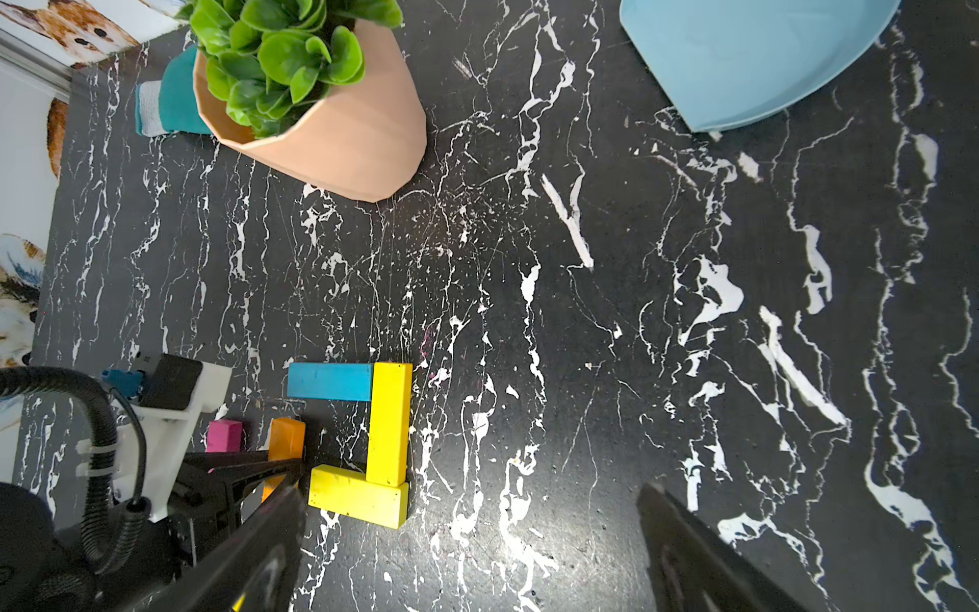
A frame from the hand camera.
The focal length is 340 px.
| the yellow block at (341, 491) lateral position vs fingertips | 0.114 m left. |
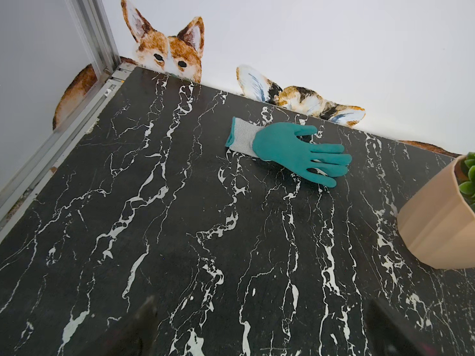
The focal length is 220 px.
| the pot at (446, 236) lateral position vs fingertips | 0.236 m right. |
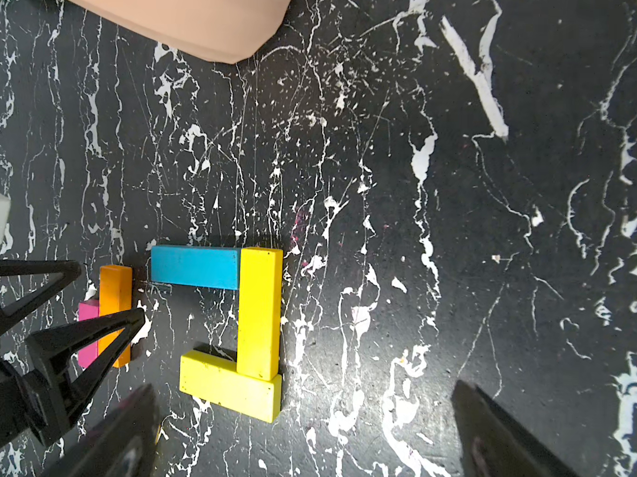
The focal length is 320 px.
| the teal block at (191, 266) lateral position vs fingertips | 0.099 m left. |
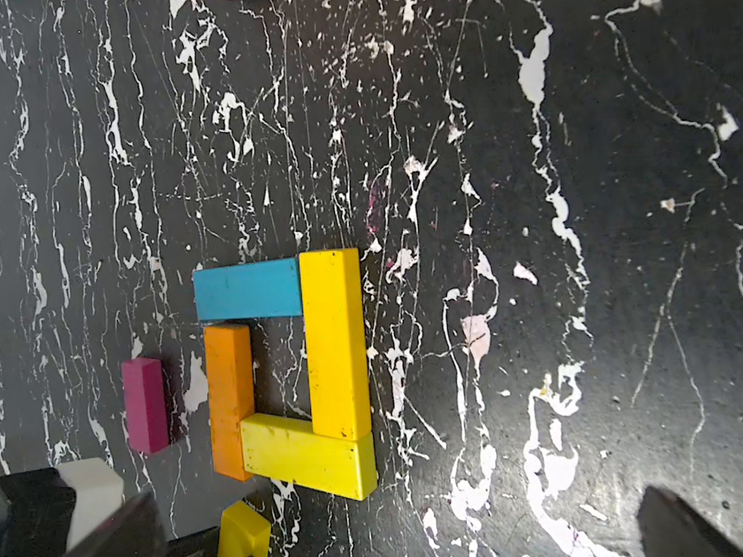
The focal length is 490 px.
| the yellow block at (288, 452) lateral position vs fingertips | 0.067 m left. |
